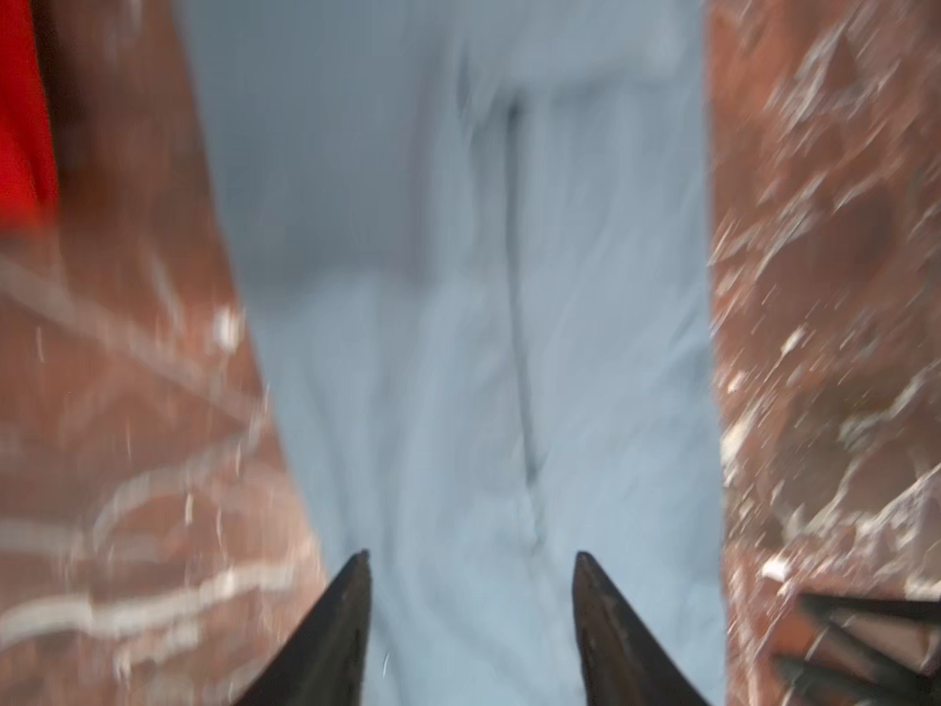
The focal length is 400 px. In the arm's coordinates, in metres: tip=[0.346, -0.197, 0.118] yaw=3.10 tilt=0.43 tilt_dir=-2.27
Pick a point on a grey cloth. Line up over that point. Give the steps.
Grey cloth: pixel (459, 155)
Going straight down, the gripper lands at: (405, 431)
Error right in the picture: about 0.027 m
Error up in the picture: about 0.124 m
Picture right, in the arm's axes = (cos(yaw), sin(yaw)) = (cos(3.10), sin(3.10)) = (-0.999, 0.042)
Picture up, in the arm's axes = (-sin(yaw), cos(yaw)) = (-0.042, -0.999)
Move = error right * picture right + error up * picture up = 0.027 * (-0.999, 0.042) + 0.124 * (-0.042, -0.999) = (-0.032, -0.123) m
Goal = tip + move = (0.346, -0.197) + (-0.032, -0.123) = (0.314, -0.320) m
Distance to move = sqrt((-0.032)^2 + (-0.123)^2) = 0.127 m
Already lined up (within 0.02 m)? 0.127 >= 0.02, so no
